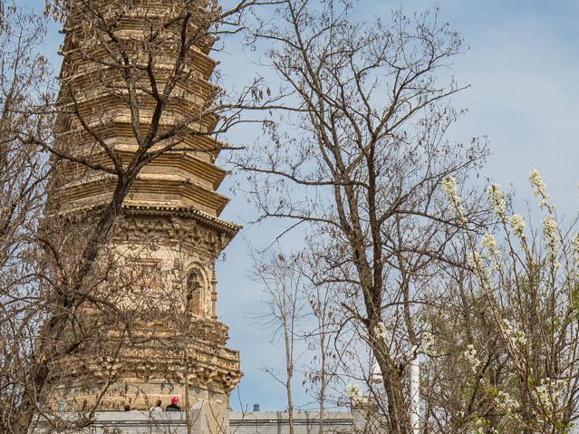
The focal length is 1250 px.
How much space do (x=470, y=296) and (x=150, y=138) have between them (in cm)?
656

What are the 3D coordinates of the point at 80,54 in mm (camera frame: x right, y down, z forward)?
(-2416, -1875, 14314)

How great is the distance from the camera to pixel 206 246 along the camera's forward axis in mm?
34065

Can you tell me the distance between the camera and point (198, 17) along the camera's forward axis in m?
13.4

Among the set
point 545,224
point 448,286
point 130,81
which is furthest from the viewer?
point 448,286

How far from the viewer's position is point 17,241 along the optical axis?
14955 millimetres

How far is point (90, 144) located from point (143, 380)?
11.4 m

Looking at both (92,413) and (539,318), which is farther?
(92,413)

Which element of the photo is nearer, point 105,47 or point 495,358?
point 105,47

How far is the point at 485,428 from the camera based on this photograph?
11372 millimetres

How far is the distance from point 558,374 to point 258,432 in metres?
23.7

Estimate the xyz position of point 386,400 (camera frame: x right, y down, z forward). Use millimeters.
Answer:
(1114, 2126, 14944)

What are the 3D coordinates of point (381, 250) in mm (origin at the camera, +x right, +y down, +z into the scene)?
(1057, 386, 14862)

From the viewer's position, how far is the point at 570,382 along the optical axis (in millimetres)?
9905

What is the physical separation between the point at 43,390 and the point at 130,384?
662 inches

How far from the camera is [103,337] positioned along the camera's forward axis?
1443cm

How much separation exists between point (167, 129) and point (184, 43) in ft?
9.43

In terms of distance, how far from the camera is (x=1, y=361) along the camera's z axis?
1458 cm

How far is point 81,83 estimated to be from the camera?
17931 millimetres

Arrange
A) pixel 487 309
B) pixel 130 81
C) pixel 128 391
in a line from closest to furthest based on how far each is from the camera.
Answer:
pixel 130 81 < pixel 487 309 < pixel 128 391

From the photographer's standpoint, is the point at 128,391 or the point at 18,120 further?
the point at 128,391

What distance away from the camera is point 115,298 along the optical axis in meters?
16.7

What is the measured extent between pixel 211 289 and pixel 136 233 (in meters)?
3.56
